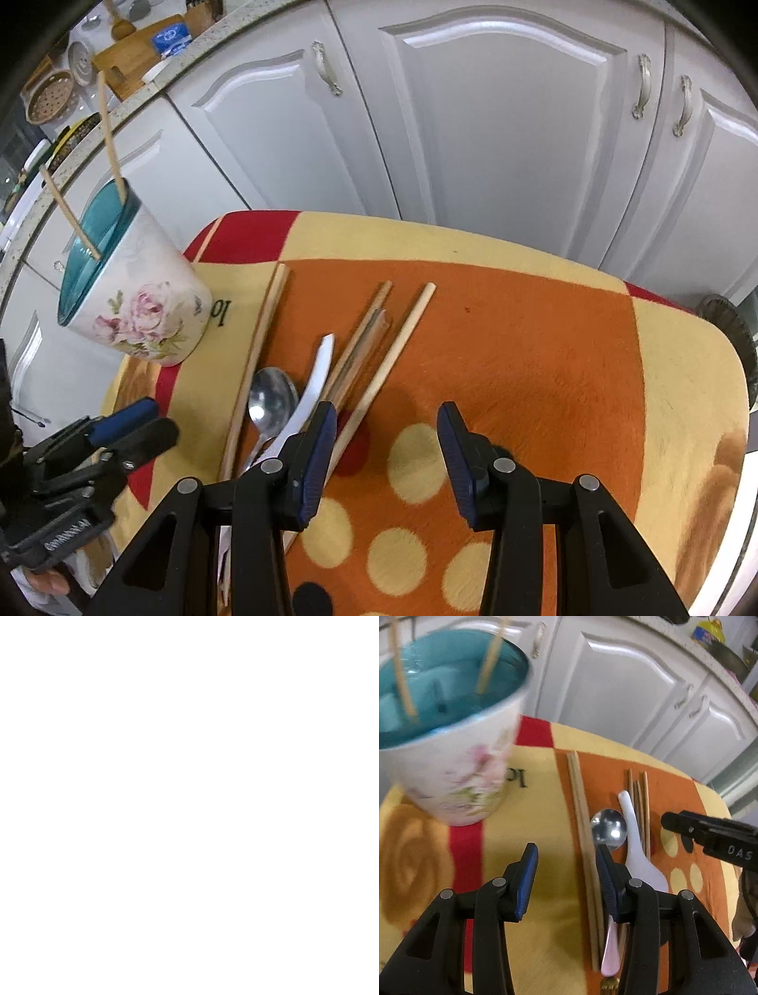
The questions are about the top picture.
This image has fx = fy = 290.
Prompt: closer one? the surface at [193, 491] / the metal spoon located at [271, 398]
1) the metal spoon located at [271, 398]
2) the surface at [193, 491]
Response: 2) the surface at [193, 491]

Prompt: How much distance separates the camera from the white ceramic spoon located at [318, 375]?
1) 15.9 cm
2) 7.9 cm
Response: 1) 15.9 cm

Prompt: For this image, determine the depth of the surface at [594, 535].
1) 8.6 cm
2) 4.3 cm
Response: 2) 4.3 cm

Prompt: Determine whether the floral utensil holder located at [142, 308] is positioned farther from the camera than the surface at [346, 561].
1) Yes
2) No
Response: 1) Yes

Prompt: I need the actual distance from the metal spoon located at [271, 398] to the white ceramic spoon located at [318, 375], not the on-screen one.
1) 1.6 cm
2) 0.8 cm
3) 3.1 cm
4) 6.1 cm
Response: 3) 3.1 cm

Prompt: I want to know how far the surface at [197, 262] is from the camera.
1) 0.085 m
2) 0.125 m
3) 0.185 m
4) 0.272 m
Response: 4) 0.272 m

